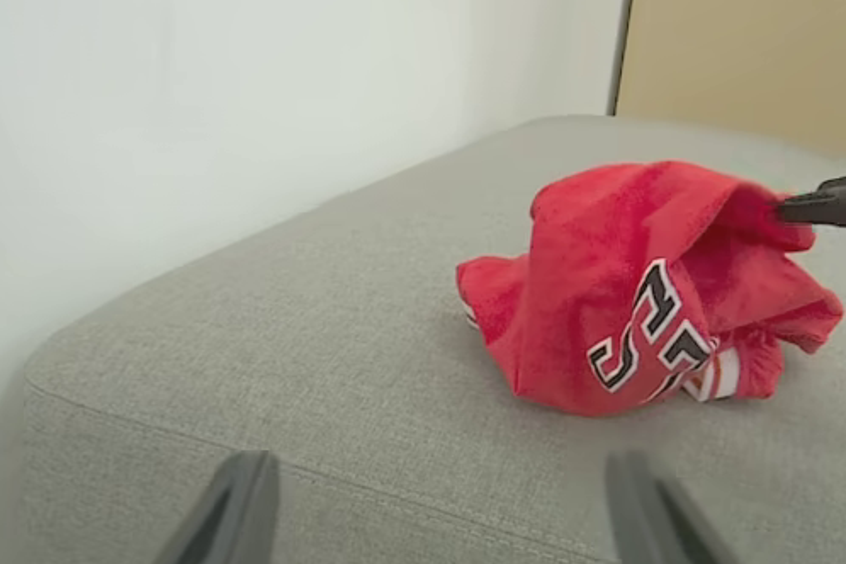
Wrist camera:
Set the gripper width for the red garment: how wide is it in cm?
9.6
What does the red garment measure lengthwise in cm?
15.3
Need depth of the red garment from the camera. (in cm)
32.2
